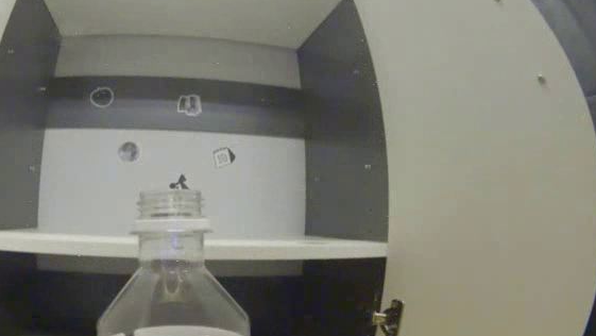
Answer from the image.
point <237, 229> camera range = 61 cm
point <265, 3> z-depth = 56 cm
point <313, 254> distance to camera = 36 cm
direct distance point <385, 173>–point <265, 3> = 39 cm
lens-to-point <345, 49> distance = 56 cm
sensor-to-point <385, 173> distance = 46 cm
